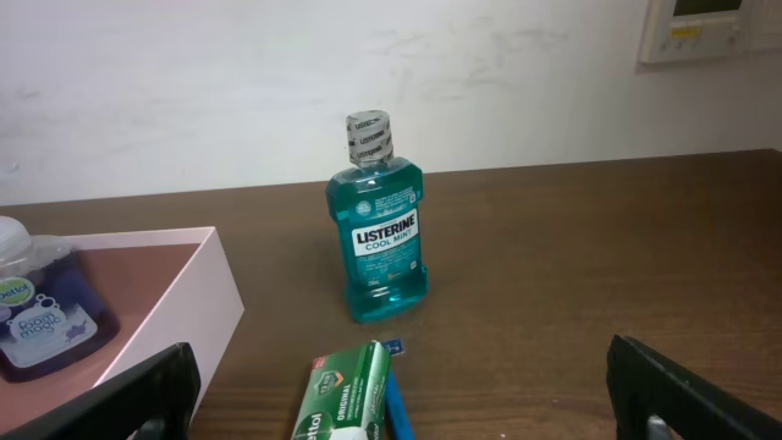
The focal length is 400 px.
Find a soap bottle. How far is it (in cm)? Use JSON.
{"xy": [58, 322], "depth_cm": 31.2}
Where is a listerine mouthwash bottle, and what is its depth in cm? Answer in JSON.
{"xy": [375, 190], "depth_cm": 29.0}
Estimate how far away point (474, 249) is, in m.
0.431
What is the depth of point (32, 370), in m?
0.315
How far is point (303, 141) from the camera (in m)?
0.606
